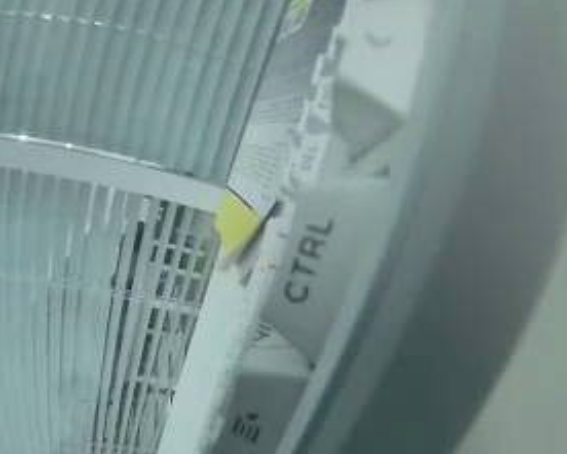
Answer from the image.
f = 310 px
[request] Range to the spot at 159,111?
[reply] ~32.7 centimetres.
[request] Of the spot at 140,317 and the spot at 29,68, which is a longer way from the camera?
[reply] The spot at 140,317.
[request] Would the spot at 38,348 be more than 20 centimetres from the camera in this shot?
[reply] Yes.
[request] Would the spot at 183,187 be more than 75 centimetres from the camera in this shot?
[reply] No.
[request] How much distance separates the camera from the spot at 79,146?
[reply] ~29.8 centimetres.
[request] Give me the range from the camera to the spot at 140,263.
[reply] ~35.5 centimetres.
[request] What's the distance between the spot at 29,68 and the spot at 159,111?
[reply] ~15.1 centimetres.
